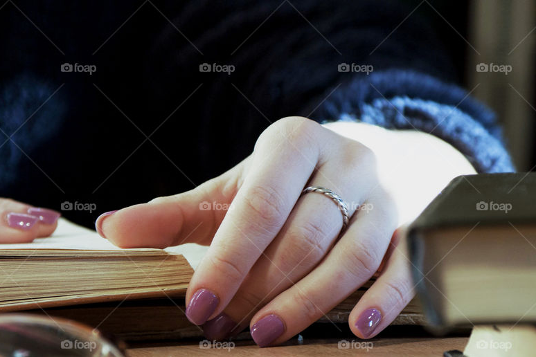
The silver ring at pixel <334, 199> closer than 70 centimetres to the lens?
yes
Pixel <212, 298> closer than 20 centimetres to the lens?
no
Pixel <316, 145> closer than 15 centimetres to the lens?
no
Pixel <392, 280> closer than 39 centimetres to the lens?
yes
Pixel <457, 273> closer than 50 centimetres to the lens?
yes
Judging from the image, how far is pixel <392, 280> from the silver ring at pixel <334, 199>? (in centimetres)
Estimated: 3.7 centimetres.
